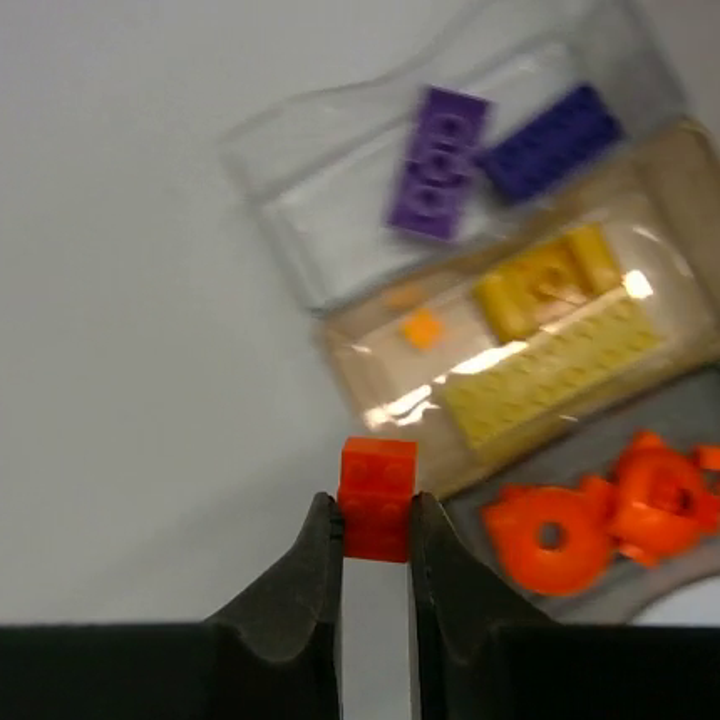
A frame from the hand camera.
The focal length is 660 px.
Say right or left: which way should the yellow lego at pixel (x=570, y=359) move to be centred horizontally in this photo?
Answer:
Left.
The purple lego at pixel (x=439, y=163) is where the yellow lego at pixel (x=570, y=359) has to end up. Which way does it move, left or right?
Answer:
Left.
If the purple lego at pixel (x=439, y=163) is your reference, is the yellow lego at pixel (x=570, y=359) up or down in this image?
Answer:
Down.
